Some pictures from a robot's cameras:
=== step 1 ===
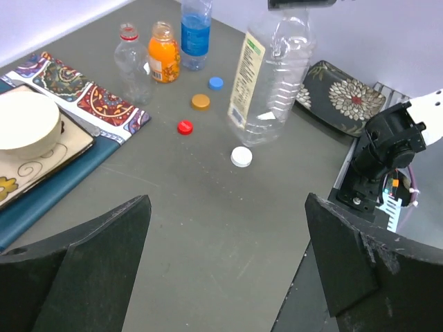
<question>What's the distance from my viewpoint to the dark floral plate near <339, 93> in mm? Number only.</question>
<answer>659</answer>
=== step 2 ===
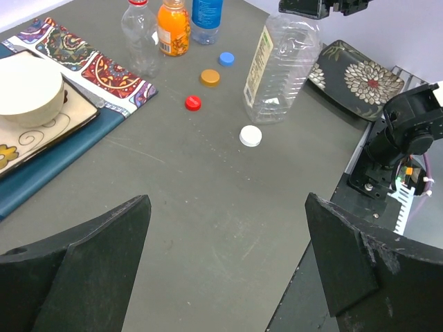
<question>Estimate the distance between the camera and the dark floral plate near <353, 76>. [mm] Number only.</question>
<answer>624</answer>
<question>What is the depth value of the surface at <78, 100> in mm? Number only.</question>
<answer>454</answer>
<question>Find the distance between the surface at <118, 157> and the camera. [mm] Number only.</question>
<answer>438</answer>
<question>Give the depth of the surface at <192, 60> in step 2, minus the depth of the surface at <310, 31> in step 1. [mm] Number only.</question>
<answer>241</answer>
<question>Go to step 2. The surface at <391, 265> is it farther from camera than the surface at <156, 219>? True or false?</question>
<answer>False</answer>
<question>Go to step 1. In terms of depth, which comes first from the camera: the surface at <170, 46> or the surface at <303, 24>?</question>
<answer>surface at <303, 24></answer>
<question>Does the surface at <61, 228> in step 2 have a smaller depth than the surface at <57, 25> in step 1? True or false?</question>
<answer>True</answer>
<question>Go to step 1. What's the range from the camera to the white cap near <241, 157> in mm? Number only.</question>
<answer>511</answer>
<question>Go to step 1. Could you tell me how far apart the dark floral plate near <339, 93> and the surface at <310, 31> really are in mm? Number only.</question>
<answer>366</answer>
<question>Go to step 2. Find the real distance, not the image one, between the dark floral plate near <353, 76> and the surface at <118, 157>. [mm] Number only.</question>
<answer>543</answer>
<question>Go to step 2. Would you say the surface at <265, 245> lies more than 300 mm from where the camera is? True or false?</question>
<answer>True</answer>
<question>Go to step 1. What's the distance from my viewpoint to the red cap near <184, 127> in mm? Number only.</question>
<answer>528</answer>
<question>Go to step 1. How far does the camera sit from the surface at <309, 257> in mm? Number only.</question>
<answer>435</answer>
